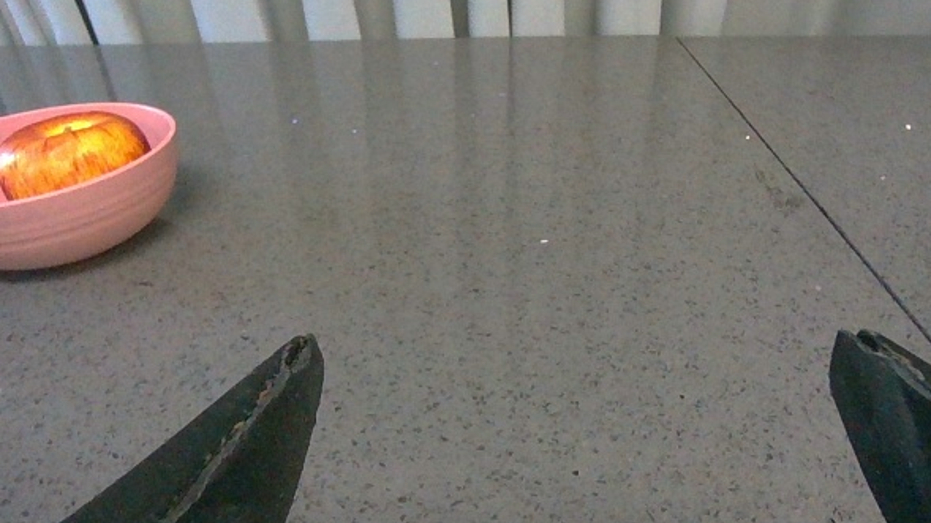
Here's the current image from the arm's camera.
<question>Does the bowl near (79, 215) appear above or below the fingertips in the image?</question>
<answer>above</answer>
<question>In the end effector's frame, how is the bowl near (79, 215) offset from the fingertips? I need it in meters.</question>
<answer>0.218 meters to the left, 0.088 meters down, 0.186 meters forward</answer>
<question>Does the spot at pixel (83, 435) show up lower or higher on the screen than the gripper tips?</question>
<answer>lower</answer>
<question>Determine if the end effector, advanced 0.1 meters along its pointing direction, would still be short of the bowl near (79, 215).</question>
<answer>yes</answer>
